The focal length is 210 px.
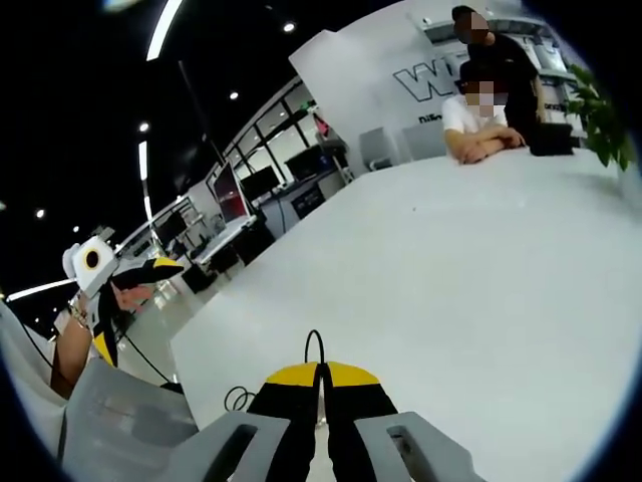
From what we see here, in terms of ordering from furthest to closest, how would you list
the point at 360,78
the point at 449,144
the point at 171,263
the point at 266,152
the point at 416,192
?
the point at 266,152
the point at 360,78
the point at 449,144
the point at 416,192
the point at 171,263

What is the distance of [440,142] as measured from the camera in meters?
1.29

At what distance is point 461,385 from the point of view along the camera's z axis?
0.13 meters

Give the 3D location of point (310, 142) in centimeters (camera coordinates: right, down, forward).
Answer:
(-22.1, -201.8, 330.9)

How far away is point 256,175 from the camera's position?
8.560 ft

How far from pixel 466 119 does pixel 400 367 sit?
3.309 ft

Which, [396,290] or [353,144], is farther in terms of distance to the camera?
[353,144]

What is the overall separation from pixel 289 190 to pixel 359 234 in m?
2.00

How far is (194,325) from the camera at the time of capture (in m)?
0.48

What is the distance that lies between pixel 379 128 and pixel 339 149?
56.1cm

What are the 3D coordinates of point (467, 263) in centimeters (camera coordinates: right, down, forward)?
(19.8, 0.8, 24.2)

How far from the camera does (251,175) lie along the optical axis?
8.425ft

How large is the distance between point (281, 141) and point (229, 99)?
135.7cm

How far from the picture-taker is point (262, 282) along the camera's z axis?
49.9 cm

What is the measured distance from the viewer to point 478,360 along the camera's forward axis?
137 millimetres

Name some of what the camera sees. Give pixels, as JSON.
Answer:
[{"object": "ring", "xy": [311, 347]}]

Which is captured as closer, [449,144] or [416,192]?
[416,192]

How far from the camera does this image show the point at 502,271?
197mm
